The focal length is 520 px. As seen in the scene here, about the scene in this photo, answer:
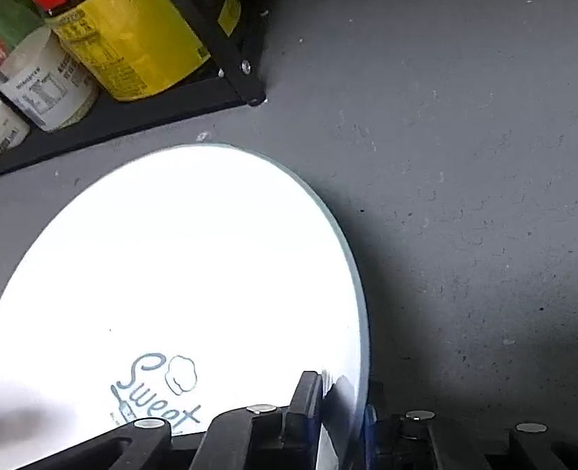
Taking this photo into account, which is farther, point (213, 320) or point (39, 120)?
point (39, 120)

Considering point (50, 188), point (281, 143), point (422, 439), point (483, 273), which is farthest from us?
point (50, 188)

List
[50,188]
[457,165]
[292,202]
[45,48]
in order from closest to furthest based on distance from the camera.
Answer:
[292,202] → [457,165] → [45,48] → [50,188]

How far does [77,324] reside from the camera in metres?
0.222

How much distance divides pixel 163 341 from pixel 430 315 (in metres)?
0.111

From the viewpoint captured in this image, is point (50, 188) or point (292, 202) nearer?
point (292, 202)

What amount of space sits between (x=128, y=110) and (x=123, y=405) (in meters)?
0.178

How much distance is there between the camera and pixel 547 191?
19.7 centimetres

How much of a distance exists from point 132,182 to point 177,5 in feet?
0.295

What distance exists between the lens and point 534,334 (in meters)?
0.175

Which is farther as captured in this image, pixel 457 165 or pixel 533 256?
pixel 457 165

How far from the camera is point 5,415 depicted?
200 mm

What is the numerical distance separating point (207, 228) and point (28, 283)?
0.317ft

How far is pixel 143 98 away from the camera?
29.2 centimetres

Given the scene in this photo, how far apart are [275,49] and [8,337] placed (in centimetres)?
22.2

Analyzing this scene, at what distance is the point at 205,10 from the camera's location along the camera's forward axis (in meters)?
0.237

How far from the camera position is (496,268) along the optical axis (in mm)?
192

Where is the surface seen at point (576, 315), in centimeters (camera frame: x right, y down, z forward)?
(10.7, 2.9, 17.1)

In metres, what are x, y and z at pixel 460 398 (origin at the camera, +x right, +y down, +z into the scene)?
(0.062, 0.060, 0.176)

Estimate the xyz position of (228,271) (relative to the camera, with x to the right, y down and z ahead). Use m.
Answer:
(-0.024, 0.014, 0.202)

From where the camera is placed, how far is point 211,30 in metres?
0.242

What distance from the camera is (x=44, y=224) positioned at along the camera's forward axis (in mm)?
324

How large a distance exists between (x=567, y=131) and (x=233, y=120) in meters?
0.179
